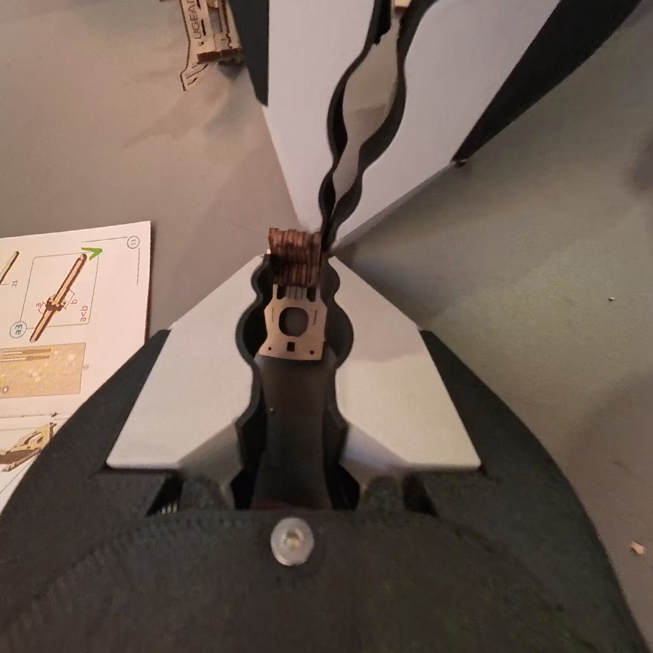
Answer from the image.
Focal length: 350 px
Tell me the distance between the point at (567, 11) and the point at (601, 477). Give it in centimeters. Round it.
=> 15 centimeters
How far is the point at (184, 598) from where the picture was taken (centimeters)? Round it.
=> 5 centimeters
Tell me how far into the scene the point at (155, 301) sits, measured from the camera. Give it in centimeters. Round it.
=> 16 centimeters
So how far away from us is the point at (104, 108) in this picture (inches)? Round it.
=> 7 inches
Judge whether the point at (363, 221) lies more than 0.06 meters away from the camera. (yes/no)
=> Yes
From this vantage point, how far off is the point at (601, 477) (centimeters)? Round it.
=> 14 centimeters
